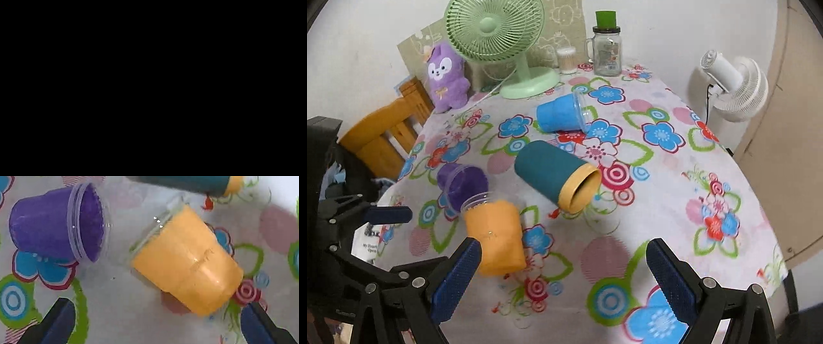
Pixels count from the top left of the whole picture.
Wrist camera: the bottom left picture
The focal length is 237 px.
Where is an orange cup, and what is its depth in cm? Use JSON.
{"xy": [187, 263], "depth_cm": 16.2}
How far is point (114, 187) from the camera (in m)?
0.25
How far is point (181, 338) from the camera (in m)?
0.20
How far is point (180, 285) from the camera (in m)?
0.17
